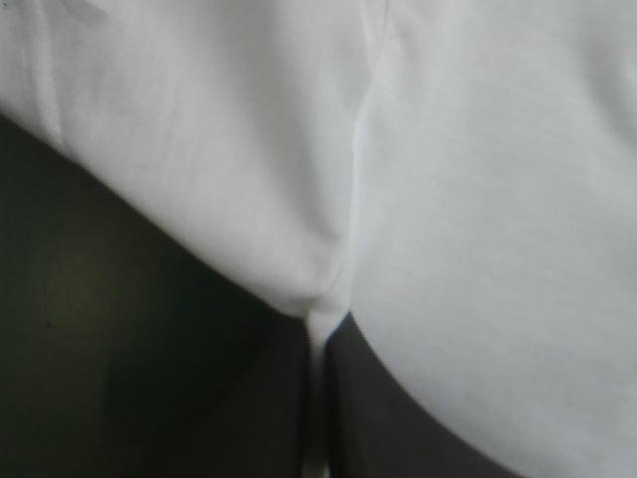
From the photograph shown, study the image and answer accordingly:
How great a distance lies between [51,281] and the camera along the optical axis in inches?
4.65

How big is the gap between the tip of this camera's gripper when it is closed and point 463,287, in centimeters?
3.7

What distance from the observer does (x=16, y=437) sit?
119mm

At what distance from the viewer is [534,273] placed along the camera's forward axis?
0.121 metres

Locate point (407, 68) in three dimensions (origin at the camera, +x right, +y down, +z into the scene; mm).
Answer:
(22, -35, 119)

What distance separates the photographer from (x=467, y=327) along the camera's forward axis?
12.0cm

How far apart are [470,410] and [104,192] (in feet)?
0.338

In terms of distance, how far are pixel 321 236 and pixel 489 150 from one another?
0.150 ft

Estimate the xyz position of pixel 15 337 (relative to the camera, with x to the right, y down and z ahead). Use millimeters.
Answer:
(-71, 29, 118)

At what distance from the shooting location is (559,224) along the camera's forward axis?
12.1cm

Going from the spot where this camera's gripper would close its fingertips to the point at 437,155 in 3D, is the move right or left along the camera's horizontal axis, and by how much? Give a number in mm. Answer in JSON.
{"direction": "right", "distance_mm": 28}

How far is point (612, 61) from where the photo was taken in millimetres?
120

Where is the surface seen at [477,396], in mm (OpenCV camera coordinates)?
(40, 45, 121)

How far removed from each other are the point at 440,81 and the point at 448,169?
22 mm

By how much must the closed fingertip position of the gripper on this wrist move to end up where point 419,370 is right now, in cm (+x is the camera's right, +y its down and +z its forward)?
(2.4, 0.7, 0.0)

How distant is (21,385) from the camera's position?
0.118 meters

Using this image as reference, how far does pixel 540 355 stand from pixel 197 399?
8.4 centimetres

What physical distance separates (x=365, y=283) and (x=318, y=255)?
0.55 inches

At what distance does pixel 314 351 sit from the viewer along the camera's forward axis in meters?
0.104

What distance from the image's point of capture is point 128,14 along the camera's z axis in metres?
0.113

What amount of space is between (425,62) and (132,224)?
0.080 m
